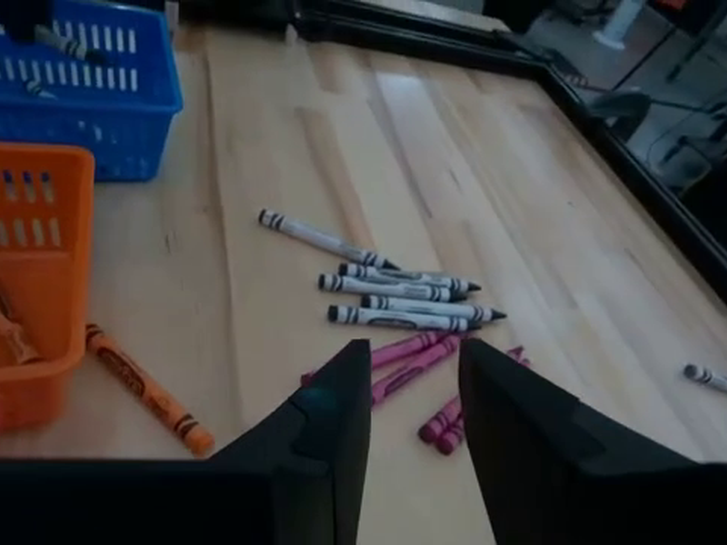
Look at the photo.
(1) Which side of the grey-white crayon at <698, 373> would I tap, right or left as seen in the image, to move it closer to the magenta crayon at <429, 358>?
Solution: right
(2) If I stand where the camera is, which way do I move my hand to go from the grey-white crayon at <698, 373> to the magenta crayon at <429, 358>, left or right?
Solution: left
